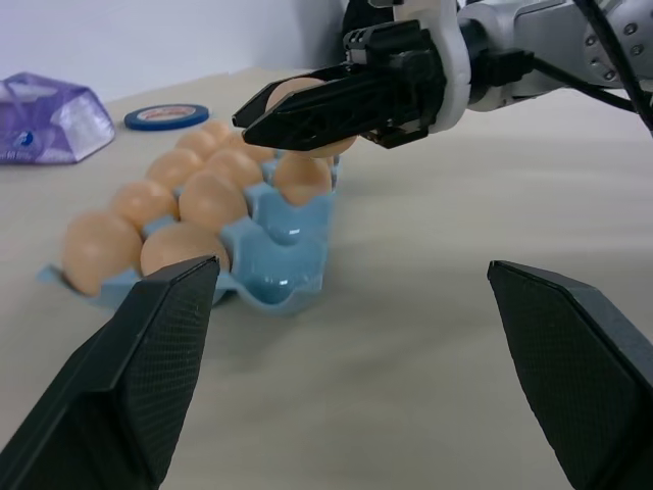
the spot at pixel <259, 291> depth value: 19.5 cm
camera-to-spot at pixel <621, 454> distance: 6.0 cm
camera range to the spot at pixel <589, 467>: 6.6 cm
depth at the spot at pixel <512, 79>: 21.2 cm
